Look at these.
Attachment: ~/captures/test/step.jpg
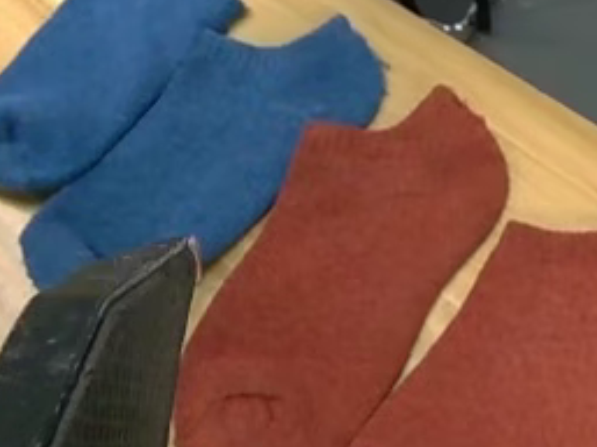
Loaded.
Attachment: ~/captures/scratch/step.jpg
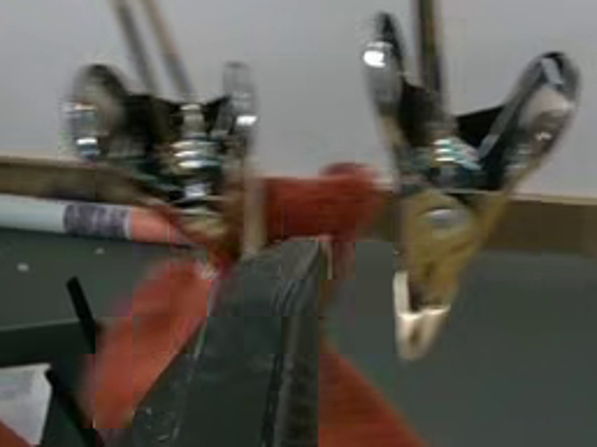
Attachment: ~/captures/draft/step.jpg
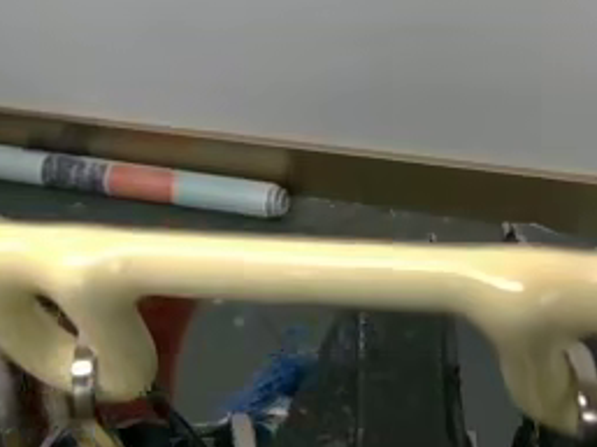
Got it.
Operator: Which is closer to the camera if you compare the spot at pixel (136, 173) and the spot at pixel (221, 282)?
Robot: It looks like the spot at pixel (221, 282) is nearer.
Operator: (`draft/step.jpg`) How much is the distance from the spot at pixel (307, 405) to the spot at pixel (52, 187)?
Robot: Estimated: 116.0 centimeters.
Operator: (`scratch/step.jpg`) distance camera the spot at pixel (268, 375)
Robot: That's 7.5 centimeters.
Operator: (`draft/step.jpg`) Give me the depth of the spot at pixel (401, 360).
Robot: It's about 7.6 centimeters away.
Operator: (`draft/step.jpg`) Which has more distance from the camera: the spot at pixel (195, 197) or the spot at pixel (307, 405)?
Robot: The spot at pixel (195, 197), I'd say.
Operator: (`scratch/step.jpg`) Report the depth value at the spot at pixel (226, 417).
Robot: It's roughly 7.2 centimeters from the lens.
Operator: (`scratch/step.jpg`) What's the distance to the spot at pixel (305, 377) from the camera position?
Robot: Roughly 8.2 centimeters.
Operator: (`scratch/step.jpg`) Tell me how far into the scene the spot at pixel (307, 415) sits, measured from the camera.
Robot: I'd estimate 8.2 centimeters.
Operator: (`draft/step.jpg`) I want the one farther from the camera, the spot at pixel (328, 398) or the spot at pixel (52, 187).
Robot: That would be the spot at pixel (52, 187).
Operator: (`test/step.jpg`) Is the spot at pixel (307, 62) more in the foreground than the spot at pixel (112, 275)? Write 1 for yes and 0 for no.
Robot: 0
